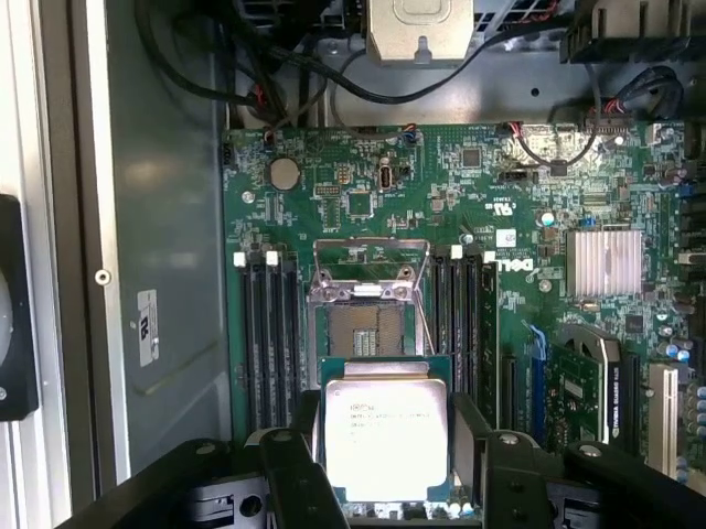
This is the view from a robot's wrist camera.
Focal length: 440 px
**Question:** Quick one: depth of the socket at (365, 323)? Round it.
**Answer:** In this image, the depth of the socket at (365, 323) is roughly 11 inches.

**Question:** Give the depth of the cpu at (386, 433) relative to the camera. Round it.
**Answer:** Seen from the camera, the cpu at (386, 433) lies at a depth of 5 inches.

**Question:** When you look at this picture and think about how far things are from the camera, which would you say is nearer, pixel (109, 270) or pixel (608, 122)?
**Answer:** Pixel (109, 270) and pixel (608, 122) differ in depth, and the closer of them is pixel (109, 270).

